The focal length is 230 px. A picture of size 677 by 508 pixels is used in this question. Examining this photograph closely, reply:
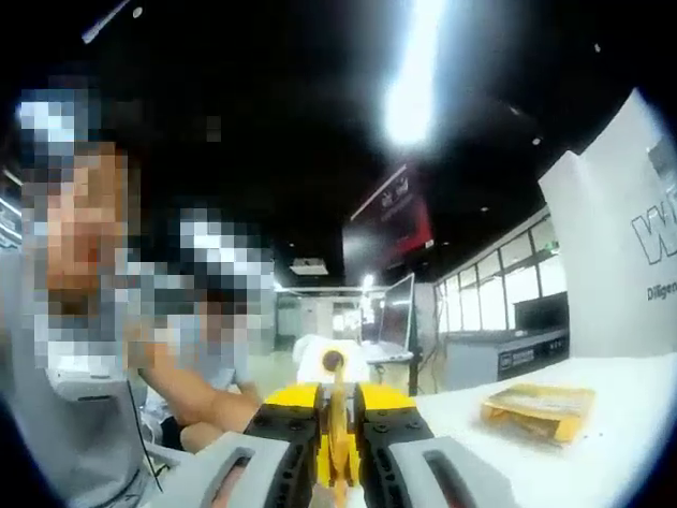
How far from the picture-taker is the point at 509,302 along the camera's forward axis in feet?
9.99

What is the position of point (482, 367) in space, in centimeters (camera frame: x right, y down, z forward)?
(137.4, 104.7, 162.0)

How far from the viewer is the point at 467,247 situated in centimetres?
380.4

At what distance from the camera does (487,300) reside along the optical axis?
3.67 meters

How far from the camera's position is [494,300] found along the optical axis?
3.48 m

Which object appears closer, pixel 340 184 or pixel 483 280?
pixel 340 184

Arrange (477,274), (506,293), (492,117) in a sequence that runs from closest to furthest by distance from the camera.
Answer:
(492,117)
(506,293)
(477,274)

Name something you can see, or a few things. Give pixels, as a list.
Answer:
- thin yellow pouch [337,438]
- carton [538,410]

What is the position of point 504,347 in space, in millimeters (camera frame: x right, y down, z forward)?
(1460, 778, 1449)

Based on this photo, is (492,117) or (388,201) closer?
(388,201)

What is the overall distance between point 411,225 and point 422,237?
6.3cm

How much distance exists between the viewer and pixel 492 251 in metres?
3.65

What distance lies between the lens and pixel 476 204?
2.63 meters

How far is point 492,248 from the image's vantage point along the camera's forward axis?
3595 millimetres

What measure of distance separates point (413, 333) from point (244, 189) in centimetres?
257.3

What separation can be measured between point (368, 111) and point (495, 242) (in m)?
3.31

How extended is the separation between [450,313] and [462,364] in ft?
10.70

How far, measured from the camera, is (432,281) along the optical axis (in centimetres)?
520.6
